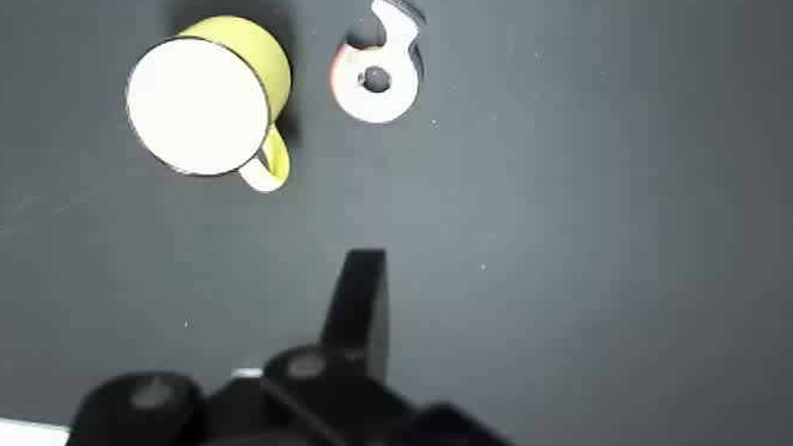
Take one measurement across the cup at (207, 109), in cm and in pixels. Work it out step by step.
Actual size ≈ 10.7 cm
Edges: (207, 175), (209, 20)
Size in pixels = √((209 − 207)² + (175 − 20)²) = 155 px
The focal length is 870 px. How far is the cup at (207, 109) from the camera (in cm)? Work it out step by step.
Depth = focal length × actual size / size in pixels = 870 × 10.7 / 155 = 60.1 cm
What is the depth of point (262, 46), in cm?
59.7
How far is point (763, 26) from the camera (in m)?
0.609
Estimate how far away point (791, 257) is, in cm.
68.0
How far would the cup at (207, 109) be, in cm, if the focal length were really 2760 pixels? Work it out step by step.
Depth = focal length × actual size / size in pixels = 2760 × 10.7 / 155 = 190.5 cm
